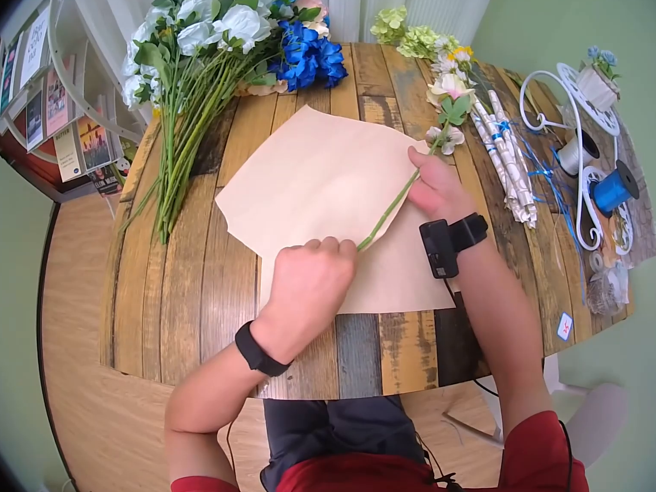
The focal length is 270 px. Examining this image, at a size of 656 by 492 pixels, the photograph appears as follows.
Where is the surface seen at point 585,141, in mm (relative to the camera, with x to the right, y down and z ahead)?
(560, -233, 331)

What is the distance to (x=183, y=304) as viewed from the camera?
34.9 centimetres

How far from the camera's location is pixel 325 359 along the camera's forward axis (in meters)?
0.328

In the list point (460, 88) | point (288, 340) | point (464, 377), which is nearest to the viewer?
point (288, 340)

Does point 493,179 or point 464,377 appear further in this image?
point 493,179

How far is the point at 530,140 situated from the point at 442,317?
1.601ft

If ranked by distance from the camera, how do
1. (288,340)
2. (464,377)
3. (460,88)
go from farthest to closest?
1. (460,88)
2. (464,377)
3. (288,340)

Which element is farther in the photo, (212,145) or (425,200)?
(212,145)

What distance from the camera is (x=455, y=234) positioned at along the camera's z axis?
286 millimetres

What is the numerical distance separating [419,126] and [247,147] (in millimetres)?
325

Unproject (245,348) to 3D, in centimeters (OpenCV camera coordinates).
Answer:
(-8.1, 9.9, 23.7)

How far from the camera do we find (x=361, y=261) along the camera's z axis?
0.370 m

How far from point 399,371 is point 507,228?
29.8 cm

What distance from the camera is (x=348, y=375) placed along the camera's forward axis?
31.8 cm

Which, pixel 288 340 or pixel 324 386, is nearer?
pixel 288 340

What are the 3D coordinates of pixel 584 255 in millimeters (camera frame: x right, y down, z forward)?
(531, 23, 354)

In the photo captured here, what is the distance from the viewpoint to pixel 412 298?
0.346 m

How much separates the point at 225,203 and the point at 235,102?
25.5 centimetres

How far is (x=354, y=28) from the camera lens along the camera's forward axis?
52.1 cm

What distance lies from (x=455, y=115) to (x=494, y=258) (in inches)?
10.72

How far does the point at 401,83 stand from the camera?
495mm

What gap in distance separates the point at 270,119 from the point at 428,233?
0.365m

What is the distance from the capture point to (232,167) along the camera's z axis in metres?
0.423
